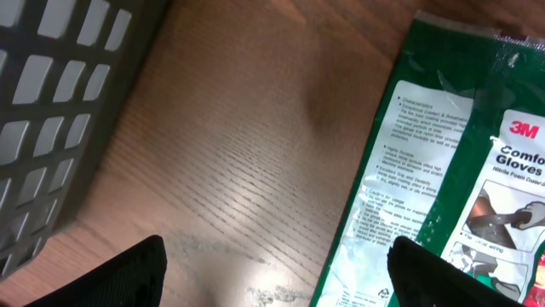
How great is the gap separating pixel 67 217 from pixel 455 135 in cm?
31.7

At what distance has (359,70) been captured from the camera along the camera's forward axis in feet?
0.655

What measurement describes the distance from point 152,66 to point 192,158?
0.269 feet

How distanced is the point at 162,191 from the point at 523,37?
0.291m

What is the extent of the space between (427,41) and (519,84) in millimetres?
62

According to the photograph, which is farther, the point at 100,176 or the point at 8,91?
the point at 100,176

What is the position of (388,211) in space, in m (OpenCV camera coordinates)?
(0.082, 0.041, 0.199)

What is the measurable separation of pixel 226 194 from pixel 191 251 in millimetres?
65

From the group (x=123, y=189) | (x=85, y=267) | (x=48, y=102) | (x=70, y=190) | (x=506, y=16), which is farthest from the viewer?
(x=85, y=267)

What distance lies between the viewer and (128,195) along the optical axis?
0.814 feet

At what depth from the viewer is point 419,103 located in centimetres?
18.9

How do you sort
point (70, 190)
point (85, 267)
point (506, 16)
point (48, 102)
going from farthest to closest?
1. point (85, 267)
2. point (70, 190)
3. point (506, 16)
4. point (48, 102)

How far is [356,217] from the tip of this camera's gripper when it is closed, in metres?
0.127

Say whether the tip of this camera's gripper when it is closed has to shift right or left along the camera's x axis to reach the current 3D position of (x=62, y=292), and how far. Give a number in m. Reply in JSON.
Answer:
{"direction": "left", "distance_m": 0.045}

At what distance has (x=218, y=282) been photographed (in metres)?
0.246

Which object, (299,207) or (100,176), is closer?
(299,207)

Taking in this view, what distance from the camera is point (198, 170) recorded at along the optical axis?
0.233 metres

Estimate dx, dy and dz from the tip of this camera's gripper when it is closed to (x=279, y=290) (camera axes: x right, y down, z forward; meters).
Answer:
(0.005, 0.083, 0.141)

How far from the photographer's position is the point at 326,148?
212 mm

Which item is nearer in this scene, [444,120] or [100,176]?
[444,120]

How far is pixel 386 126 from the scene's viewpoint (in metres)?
0.196

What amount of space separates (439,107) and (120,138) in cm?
25.3

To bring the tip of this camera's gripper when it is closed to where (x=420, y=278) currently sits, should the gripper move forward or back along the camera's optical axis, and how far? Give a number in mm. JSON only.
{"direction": "back", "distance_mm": 19}

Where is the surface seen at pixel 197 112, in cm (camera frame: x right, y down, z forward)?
(-6.3, -3.3, 22.5)

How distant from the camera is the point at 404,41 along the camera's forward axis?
0.192 metres

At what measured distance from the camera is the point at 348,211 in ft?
0.682

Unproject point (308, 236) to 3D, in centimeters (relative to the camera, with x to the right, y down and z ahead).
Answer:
(2.8, 6.7, 22.5)
